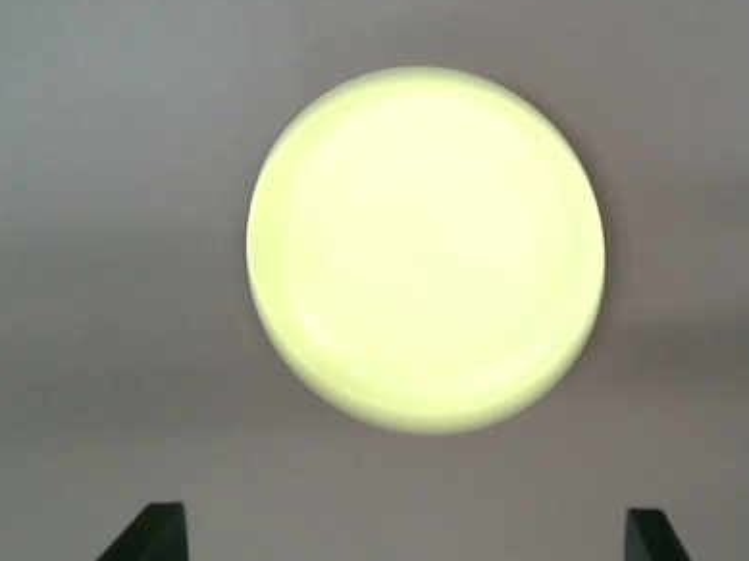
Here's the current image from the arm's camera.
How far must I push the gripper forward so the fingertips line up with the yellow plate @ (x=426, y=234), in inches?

9.4in forward.

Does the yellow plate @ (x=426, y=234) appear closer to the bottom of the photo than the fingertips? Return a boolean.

False.

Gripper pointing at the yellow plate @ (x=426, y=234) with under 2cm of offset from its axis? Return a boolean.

false

